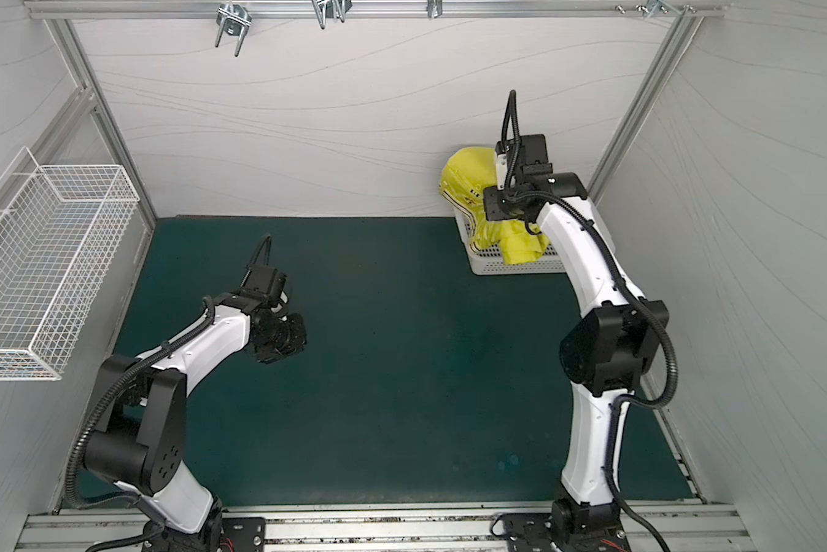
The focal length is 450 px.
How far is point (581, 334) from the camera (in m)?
0.573
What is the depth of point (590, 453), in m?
0.624
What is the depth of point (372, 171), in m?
1.158
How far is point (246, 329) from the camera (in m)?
0.650
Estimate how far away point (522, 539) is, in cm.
75.1
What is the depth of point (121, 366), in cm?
48.0
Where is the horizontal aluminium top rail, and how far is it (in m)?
(312, 6), 0.685 m
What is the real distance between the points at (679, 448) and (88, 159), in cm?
137.0
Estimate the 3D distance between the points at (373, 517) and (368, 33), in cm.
89.7
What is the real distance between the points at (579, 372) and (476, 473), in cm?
34.8
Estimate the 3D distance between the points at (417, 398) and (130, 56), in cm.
90.4
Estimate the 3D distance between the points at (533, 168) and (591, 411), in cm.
37.0
